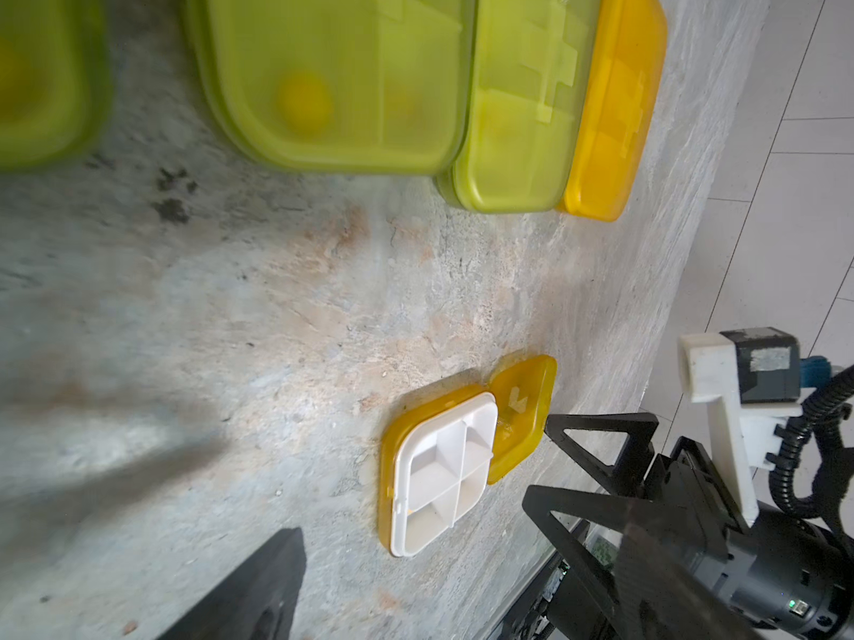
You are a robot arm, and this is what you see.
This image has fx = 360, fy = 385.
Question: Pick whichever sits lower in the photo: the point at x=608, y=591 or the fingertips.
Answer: The point at x=608, y=591

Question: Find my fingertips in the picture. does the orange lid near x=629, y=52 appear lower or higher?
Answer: Higher

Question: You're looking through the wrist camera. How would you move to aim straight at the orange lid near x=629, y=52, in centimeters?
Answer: Right 7.6 centimetres, up 12.2 centimetres

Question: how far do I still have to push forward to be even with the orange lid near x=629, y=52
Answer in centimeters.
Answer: 13.4 centimetres

